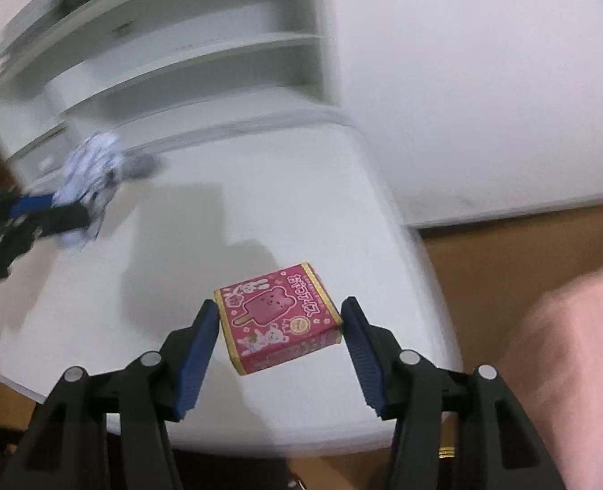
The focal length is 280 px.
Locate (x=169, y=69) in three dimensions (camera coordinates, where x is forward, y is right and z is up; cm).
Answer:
(33.2, -20.2, 27.6)

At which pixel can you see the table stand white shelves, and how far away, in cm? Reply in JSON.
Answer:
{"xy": [190, 60], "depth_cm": 32.9}

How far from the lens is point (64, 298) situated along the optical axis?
0.218m

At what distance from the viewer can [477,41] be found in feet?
1.429

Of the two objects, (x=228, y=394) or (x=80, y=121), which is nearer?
(x=228, y=394)

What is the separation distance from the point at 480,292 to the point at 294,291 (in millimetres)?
1004

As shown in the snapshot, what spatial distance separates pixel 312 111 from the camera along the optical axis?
1.334ft

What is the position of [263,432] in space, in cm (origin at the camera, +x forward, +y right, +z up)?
(14.5, -2.2, -12.0)

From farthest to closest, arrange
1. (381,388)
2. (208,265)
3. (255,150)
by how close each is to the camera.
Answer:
(255,150) > (208,265) > (381,388)

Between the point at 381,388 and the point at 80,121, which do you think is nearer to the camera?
the point at 381,388

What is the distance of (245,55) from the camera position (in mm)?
447

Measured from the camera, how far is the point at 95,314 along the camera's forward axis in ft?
0.677

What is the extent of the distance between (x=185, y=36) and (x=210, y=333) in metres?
0.561

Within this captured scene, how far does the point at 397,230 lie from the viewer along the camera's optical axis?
23.7 centimetres

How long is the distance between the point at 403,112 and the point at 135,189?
625 millimetres

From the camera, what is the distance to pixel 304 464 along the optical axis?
0.583 metres

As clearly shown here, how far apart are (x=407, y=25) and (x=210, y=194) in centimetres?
55.7

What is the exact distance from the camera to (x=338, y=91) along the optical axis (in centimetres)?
40.5

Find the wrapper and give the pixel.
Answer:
(90, 182)

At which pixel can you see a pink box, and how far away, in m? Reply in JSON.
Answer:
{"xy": [280, 320], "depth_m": 0.116}
